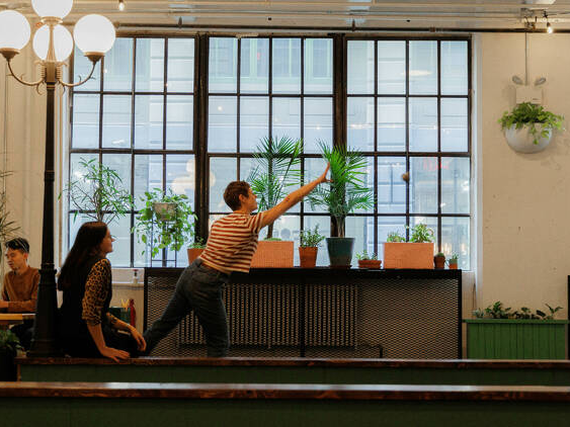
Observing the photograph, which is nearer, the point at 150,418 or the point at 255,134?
the point at 150,418

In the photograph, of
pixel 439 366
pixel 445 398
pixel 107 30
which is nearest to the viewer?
pixel 445 398

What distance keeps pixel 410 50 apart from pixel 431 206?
5.46ft

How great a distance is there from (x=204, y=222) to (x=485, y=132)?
299 centimetres

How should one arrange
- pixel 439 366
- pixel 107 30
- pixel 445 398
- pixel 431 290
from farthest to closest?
1. pixel 431 290
2. pixel 107 30
3. pixel 439 366
4. pixel 445 398

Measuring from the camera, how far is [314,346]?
23.9 feet

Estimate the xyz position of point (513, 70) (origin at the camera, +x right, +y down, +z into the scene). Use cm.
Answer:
(230, -144, 750)

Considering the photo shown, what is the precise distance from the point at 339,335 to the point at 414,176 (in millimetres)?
1869

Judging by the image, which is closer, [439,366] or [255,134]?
[439,366]

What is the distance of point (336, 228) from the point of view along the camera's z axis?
755 centimetres

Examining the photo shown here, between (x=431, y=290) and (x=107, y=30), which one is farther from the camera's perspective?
(x=431, y=290)

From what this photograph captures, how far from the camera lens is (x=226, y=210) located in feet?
25.5

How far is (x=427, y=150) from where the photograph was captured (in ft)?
25.7

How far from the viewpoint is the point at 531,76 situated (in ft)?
24.6

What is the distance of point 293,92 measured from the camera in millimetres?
7871

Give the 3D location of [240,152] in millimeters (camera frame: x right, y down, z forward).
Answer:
(-464, -638, 7825)

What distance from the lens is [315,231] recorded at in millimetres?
7527

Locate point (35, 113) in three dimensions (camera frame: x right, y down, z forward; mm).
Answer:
(-2473, -990, 7489)

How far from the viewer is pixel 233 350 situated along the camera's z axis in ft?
23.9

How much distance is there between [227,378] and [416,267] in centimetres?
394

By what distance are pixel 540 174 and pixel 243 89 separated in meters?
3.14

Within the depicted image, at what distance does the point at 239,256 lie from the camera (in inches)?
176

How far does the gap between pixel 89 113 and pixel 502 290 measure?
4.58m
